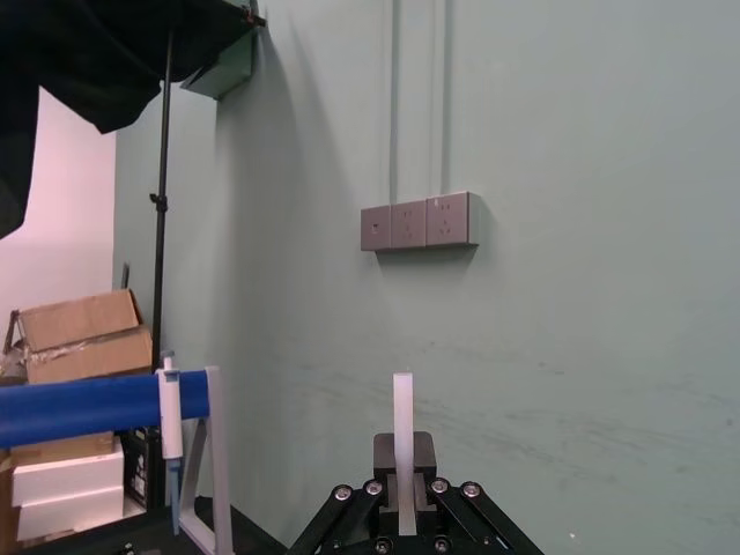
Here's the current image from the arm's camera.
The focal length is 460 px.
Point <291, 385> has a depth from the camera of 1.18 meters.
Point <104, 211> lies at roughly 2.37 meters from the camera.
Between point <105, 161> and point <513, 360>, the one more in the foreground is point <513, 360>.
The picture puts point <599, 54> at a depth of 0.64 meters.
Measured from the camera, point <261, 127> is 1.32 meters away.
The Euclidean distance from point <599, 54> to point <291, 385> measures 0.96 meters.
Point <104, 211> lies at a distance from point <695, 178> of about 2.57 meters.
The picture puts point <695, 178> at a depth of 0.56 meters.
